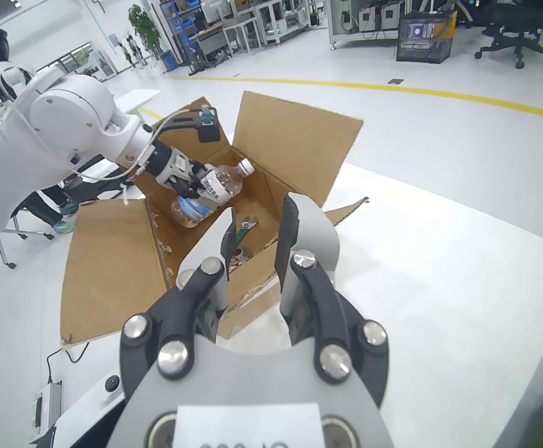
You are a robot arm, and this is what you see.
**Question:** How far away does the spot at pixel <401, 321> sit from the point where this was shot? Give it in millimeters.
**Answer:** 335 mm.

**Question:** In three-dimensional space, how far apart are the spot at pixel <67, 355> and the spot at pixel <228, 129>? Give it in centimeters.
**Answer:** 227.1 cm.

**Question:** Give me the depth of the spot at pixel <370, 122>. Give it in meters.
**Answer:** 1.700 m.

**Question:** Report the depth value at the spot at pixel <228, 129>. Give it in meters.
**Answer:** 2.317 m.

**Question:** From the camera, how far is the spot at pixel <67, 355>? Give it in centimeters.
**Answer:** 107.5 cm.

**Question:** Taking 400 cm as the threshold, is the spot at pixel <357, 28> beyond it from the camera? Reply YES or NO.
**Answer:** NO.

